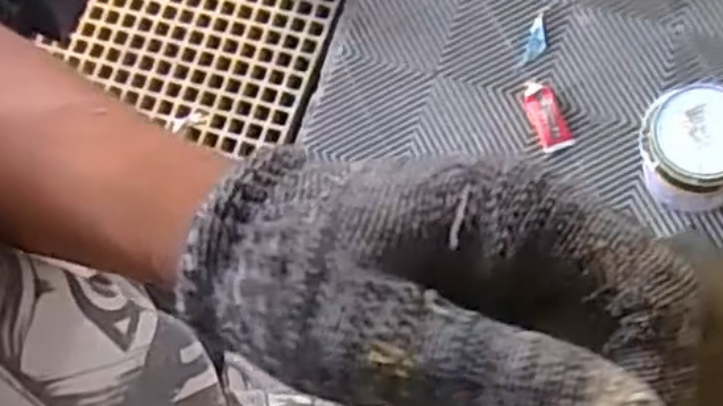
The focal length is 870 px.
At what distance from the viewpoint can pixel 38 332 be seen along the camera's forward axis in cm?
31.1

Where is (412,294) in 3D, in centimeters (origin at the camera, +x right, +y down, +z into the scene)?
(1.2, 2.1, 19.9)

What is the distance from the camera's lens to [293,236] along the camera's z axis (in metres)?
0.213

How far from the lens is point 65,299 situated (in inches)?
12.67

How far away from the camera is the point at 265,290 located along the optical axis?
21.2cm

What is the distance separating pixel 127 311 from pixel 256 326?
5.64 inches

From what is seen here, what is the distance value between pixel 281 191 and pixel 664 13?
1.347m

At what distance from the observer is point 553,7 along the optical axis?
4.885ft

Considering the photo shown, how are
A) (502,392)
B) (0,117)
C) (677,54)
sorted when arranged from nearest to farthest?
(502,392) < (0,117) < (677,54)

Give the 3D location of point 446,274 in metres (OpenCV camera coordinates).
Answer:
(0.020, 0.017, 0.201)

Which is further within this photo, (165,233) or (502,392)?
(165,233)

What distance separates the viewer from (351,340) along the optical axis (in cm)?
19.9

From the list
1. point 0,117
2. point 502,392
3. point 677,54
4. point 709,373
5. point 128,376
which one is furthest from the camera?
point 677,54

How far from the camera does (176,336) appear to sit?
36.6cm

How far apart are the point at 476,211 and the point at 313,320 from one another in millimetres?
46

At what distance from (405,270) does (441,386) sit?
0.028m

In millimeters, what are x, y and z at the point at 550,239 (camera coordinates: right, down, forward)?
(44, 8, 197)

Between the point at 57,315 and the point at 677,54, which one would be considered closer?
the point at 57,315

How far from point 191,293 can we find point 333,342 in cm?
4.2

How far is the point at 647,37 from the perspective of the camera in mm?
1437

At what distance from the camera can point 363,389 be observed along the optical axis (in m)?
0.198

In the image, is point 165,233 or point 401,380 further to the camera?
point 165,233

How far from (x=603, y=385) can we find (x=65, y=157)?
169mm
